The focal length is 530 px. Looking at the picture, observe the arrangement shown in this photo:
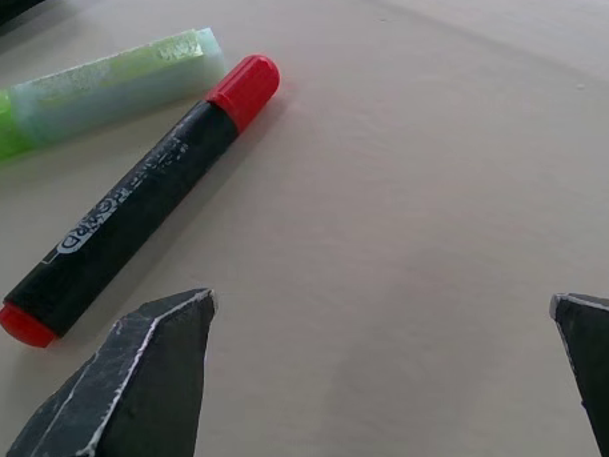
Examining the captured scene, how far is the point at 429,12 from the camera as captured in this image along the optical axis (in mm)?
222

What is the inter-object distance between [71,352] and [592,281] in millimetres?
157

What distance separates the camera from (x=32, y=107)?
0.199 m

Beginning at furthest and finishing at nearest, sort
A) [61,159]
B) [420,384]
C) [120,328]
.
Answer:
[61,159] > [420,384] > [120,328]

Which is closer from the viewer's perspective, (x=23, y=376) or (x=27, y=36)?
(x=23, y=376)

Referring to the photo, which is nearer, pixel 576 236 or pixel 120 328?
pixel 120 328

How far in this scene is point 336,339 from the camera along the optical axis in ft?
0.495

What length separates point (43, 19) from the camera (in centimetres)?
24.8

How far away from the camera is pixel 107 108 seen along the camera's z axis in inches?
8.07

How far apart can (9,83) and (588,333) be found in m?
0.232

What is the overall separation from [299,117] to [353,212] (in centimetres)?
4.8

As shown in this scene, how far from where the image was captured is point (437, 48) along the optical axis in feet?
0.690

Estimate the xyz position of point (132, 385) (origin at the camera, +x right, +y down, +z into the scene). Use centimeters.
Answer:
(-2.1, 1.9, 6.6)

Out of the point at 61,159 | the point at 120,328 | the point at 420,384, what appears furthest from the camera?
the point at 61,159

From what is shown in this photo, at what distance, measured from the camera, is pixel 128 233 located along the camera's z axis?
17.0cm

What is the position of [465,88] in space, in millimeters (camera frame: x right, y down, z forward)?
(62, -53, 197)

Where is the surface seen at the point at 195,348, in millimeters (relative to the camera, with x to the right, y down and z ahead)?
(-18, 20, 87)

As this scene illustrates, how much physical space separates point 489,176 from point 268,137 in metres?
0.081

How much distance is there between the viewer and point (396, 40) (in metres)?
0.216

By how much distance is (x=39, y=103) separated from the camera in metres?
0.200

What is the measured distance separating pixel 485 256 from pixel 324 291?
0.051 meters

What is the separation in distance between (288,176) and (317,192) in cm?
1.3

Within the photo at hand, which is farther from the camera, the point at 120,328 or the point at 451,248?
the point at 451,248
